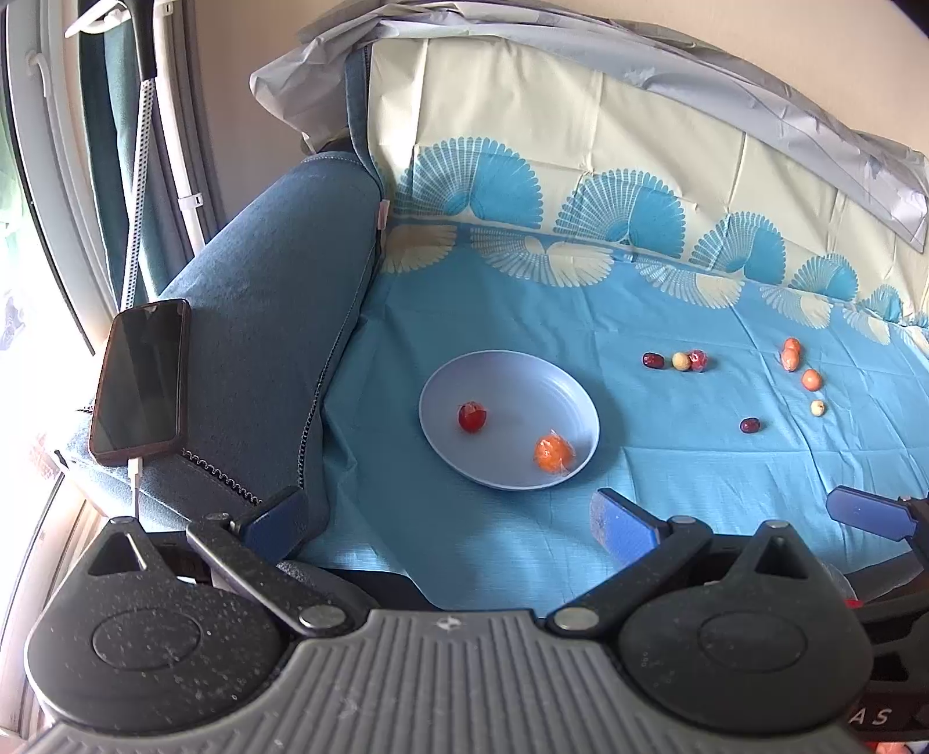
<question>Would the wrapped orange fruit near (553,453) need a longer hook than the black phone to pull it in to the camera? Answer in JSON.</question>
<answer>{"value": "yes"}</answer>
<question>A cursor meant for the black phone was placed on the wrapped orange fruit near (553,453) by mistake. Which direction, as seen in this photo, corrects it: right or left? Answer in JSON.</question>
<answer>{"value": "left"}</answer>
<question>Which direction, right or left, is a sideways-moving arm going if it passes over the wrapped orange fruit near (553,453) before the black phone? Answer in JSON.</question>
<answer>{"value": "left"}</answer>
<question>If the black phone and the wrapped orange fruit near (553,453) were slid sideways until both sat on one line of sight from the camera, which would block the view of the other, the black phone or the wrapped orange fruit near (553,453)? Answer in JSON.</question>
<answer>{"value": "the black phone"}</answer>
